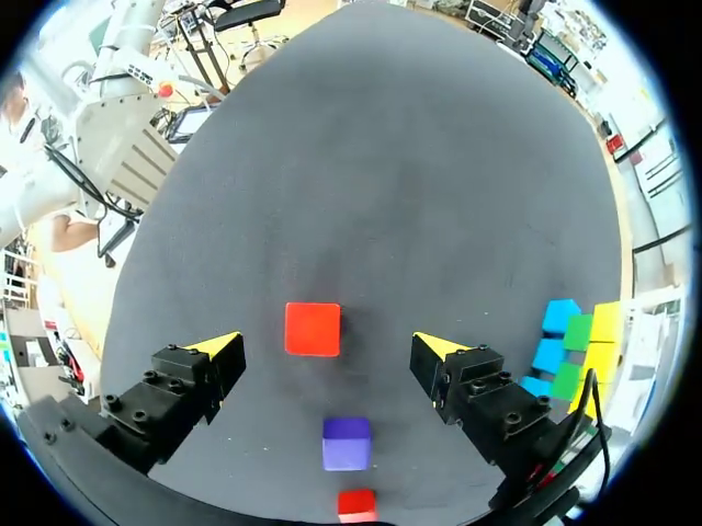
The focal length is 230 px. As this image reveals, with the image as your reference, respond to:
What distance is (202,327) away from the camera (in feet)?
0.486

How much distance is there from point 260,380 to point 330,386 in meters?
0.050

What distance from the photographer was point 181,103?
37.16 inches

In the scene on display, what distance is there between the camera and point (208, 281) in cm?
15.5

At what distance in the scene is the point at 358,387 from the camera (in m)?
0.139

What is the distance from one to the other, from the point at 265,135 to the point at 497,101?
288mm

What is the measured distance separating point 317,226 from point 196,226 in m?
0.100

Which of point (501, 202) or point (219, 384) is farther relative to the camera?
point (501, 202)

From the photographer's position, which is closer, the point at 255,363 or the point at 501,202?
the point at 255,363

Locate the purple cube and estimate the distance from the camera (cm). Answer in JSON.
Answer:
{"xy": [349, 444], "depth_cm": 10.4}

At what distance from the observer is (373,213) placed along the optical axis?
0.537 feet

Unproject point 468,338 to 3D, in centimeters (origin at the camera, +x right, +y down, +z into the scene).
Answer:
(9.9, 6.2, 14.4)

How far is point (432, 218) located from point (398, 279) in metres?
0.054

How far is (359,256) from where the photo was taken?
0.158 m

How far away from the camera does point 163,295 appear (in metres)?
0.153

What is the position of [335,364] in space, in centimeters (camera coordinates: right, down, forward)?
(-0.1, 7.3, 14.3)

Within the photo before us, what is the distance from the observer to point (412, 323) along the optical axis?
5.82 inches
